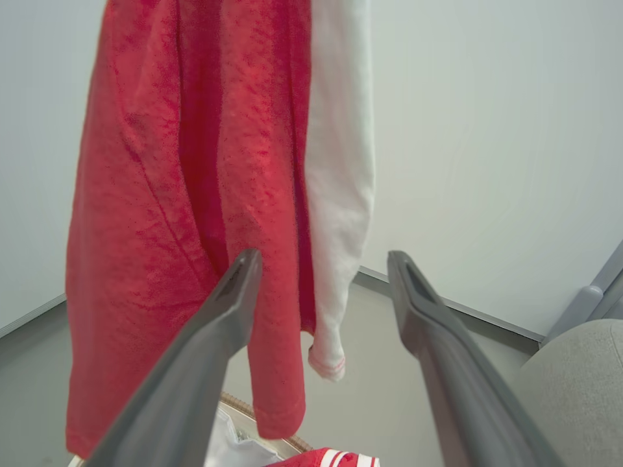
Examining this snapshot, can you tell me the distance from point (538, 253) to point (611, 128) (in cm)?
24.9

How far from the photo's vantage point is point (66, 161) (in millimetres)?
541

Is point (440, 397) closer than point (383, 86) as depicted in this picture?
Yes

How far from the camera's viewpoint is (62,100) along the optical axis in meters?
0.502

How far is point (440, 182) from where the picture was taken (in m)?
0.649

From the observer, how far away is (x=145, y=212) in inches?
4.52

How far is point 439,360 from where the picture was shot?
70 mm

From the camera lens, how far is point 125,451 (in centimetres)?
5.2

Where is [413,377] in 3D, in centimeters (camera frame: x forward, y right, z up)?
(64.8, 20.9, -29.4)

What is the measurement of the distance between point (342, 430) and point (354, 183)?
566 mm

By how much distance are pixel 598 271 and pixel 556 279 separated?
69 mm

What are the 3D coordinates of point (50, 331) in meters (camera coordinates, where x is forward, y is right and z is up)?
(0.640, -0.537, -0.202)

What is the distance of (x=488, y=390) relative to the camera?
0.062m

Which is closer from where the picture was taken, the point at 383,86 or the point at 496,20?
the point at 496,20

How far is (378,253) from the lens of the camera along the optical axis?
781 millimetres

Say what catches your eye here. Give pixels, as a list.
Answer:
- clothing (189, 161)

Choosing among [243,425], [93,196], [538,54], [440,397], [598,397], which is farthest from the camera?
[538,54]

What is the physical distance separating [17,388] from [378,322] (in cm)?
71.8
